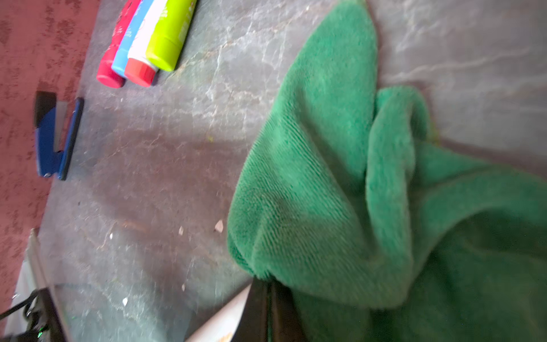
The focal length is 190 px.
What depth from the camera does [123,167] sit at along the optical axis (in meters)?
0.255

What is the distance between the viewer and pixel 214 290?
0.480 feet

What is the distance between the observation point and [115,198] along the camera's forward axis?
0.255m

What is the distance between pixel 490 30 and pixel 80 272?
469 mm

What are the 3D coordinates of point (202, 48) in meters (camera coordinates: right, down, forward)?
(-0.069, -0.115, 0.197)

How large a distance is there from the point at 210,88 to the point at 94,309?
0.297 m

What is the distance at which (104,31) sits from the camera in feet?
1.248

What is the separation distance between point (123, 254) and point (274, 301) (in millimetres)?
236

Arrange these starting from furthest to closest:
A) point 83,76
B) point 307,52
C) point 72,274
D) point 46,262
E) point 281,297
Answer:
point 83,76 > point 46,262 > point 72,274 > point 307,52 > point 281,297

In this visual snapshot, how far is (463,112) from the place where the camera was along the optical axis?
0.086 metres

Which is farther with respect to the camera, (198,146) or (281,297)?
(198,146)

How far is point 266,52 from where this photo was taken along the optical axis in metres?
0.151

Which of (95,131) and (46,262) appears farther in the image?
(46,262)

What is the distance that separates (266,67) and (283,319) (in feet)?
0.482

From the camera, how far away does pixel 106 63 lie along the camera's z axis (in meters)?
0.265

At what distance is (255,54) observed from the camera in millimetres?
157

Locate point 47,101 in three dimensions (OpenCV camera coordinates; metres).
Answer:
(-0.405, -0.113, 0.349)

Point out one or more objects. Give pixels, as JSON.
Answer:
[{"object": "green cloth", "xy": [334, 177]}, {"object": "tube", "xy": [221, 319]}]
